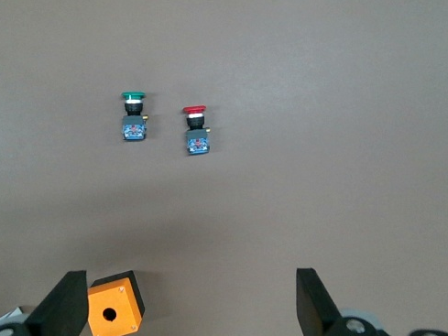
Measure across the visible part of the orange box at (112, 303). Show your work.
Real size ≈ 9.6 cm
Edge pixels: (105, 277), (122, 335)
Apparent size = √((122 − 105)² + (335 − 277)²) = 60 px
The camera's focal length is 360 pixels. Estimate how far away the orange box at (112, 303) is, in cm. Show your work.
Depth = focal length × real size / apparent size = 360 × 9.6 / 60 = 57.6 cm
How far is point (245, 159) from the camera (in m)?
0.607
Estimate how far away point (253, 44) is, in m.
0.594
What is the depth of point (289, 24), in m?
0.592
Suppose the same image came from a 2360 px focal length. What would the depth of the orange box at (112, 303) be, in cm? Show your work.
Depth = focal length × real size / apparent size = 2360 × 9.6 / 60 = 377.6 cm
